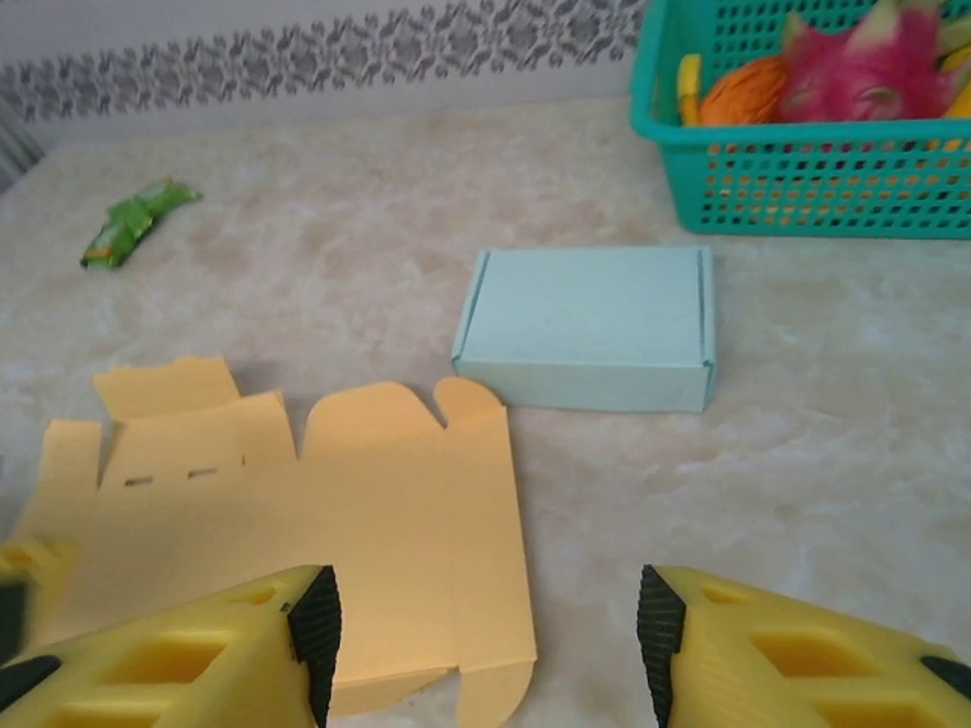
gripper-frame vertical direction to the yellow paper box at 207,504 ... down
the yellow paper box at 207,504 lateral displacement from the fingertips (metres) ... 0.18 to the left
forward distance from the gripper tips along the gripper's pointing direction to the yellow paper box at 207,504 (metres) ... 0.24
